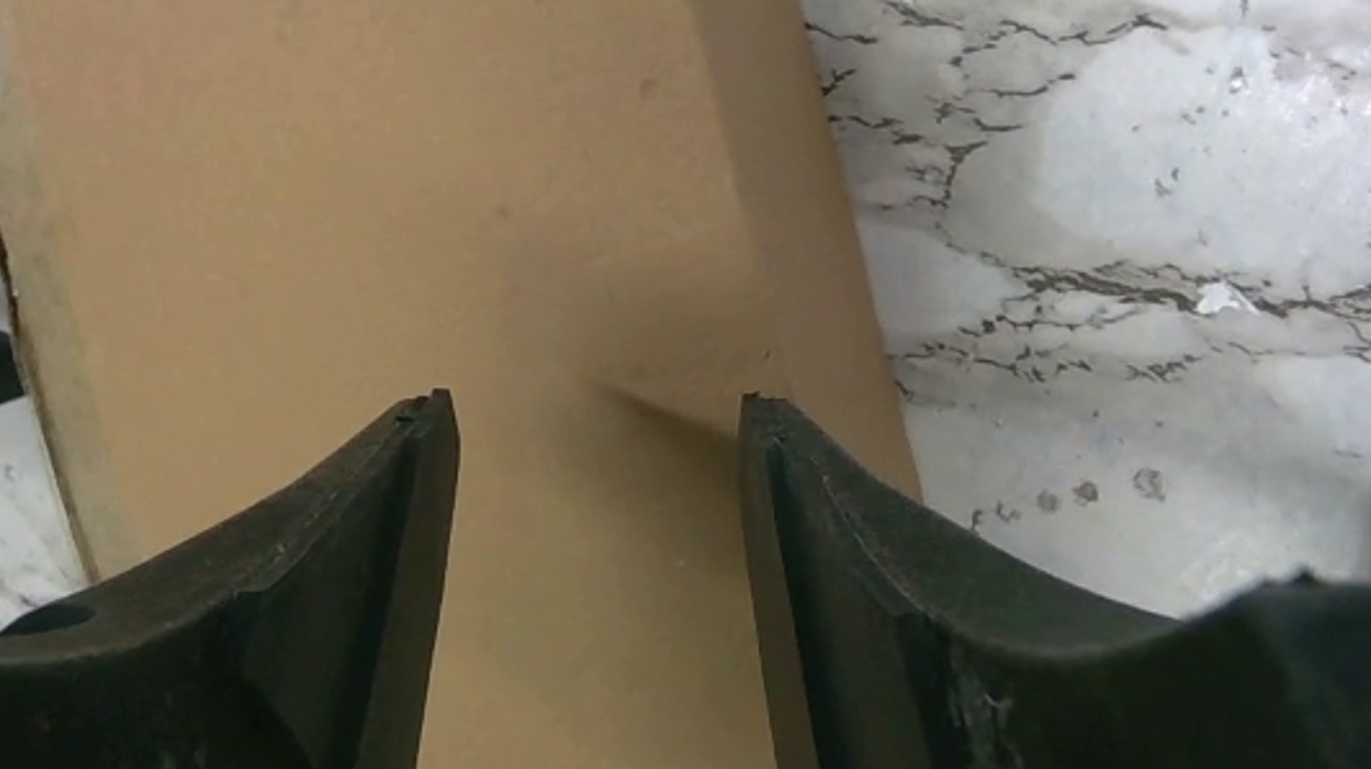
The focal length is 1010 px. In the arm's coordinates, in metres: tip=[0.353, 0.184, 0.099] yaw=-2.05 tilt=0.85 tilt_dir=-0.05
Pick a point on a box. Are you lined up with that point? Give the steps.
Box: pixel (363, 6)
Where the gripper would land, going straight down: (647, 396)
Offset right in the image ≈ -0.053 m
Offset up in the image ≈ 0.067 m
Image right, in the arm's axes = (cos(yaw), sin(yaw)) = (cos(-2.05), sin(-2.05)) = (-0.461, -0.887)
Image up, in the arm's axes = (-sin(yaw), cos(yaw)) = (0.887, -0.461)
Move = offset right · image right + offset up · image up = -0.053 · (-0.461, -0.887) + 0.067 · (0.887, -0.461) = (0.084, 0.016) m
Goal = tip + move = (0.353, 0.184) + (0.084, 0.016) = (0.437, 0.200) m
Distance to move = √(0.084² + 0.016²) = 0.086 m
Lined up (within 0.02 m)? 0.086 ≥ 0.02, so no
